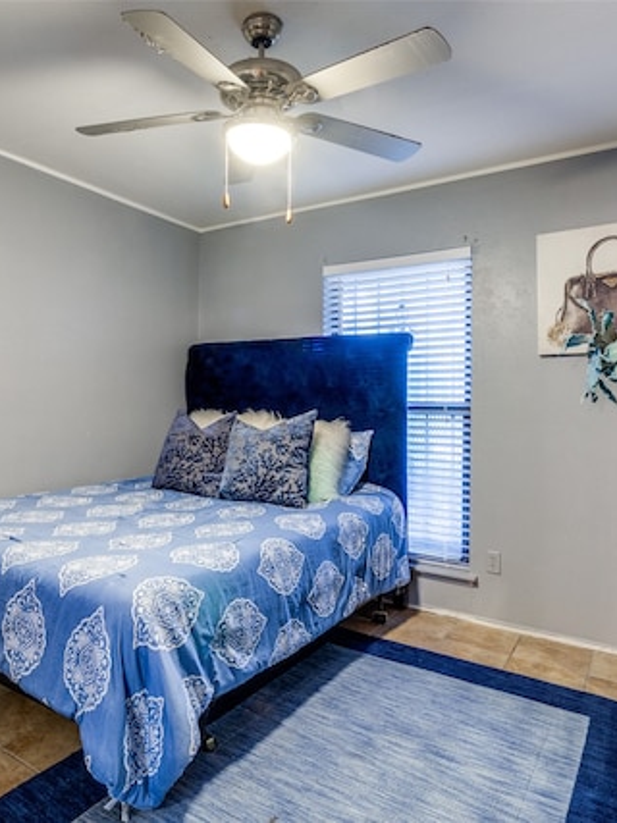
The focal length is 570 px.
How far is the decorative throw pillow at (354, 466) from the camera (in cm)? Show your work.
Endpoints: (363, 430), (348, 495)
True size ≈ 36.6 cm
Size in pixels = √((363 − 348)² + (495 − 430)²) = 67 px
Depth = focal length × true size / size in pixels = 570 × 36.6 / 67 = 311.4 cm
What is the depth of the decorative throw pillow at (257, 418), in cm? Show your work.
Endpoints: (239, 419), (282, 419)
True size ≈ 25.2 cm
Size in pixels = 282 − 239 = 43 px
Depth = focal length × true size / size in pixels = 570 × 25.2 / 43 = 334.0 cm
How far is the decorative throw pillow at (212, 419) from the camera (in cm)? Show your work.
Endpoints: (198, 429), (231, 413)
True size ≈ 22.3 cm
Size in pixels = √((231 − 198)² + (429 − 413)²) = 37 px
Depth = focal length × true size / size in pixels = 570 × 22.3 / 37 = 343.5 cm
